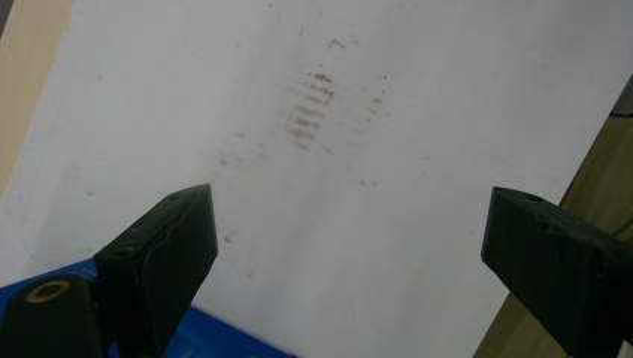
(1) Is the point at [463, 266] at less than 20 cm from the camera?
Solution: no
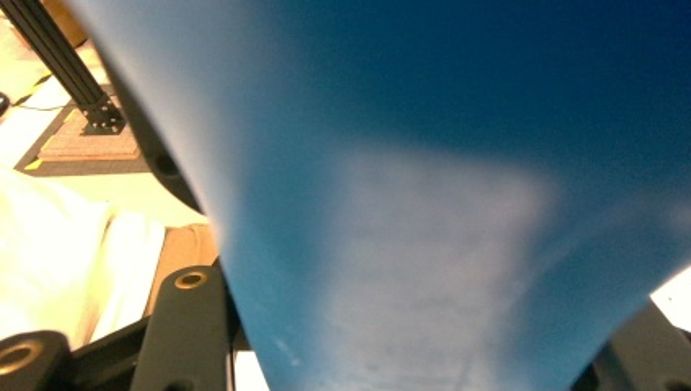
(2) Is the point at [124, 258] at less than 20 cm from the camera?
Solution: no
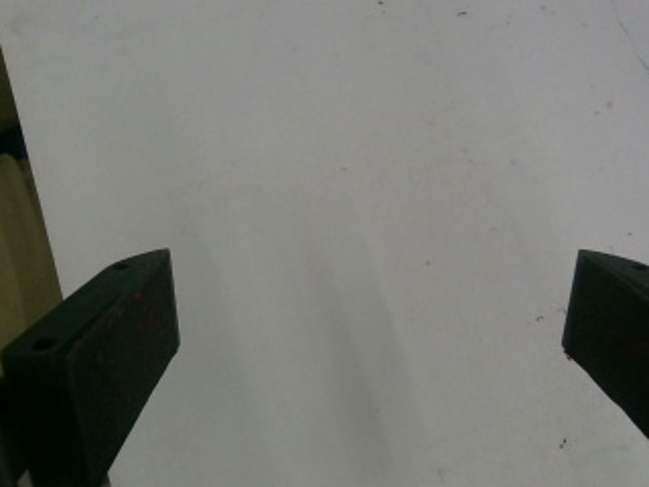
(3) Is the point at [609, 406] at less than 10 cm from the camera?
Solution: no
